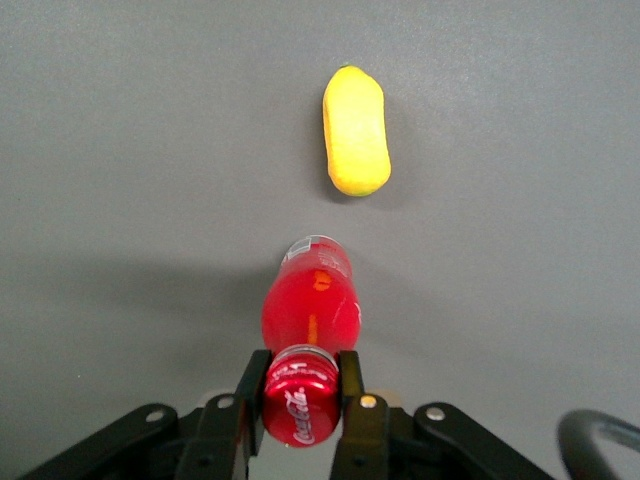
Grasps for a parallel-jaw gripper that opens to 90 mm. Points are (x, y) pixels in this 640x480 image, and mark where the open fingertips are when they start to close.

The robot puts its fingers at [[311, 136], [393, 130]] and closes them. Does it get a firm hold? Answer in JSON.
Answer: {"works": true}

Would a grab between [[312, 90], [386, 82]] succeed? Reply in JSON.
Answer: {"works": true}

